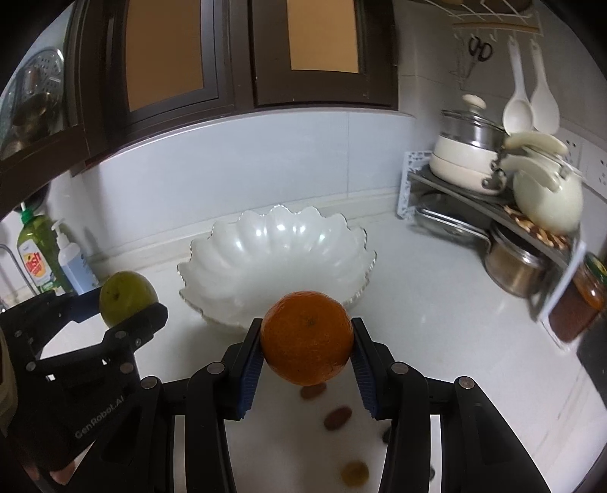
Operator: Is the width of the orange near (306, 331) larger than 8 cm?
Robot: No
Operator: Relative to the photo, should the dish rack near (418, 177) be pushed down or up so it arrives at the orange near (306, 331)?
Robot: down
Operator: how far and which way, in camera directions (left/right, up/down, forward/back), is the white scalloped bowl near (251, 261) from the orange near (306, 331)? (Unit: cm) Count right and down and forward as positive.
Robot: [-9.9, -2.8, 31.8]
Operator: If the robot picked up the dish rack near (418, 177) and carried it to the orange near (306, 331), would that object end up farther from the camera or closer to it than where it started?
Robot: closer
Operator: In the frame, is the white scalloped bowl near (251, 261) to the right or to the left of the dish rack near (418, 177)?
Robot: left
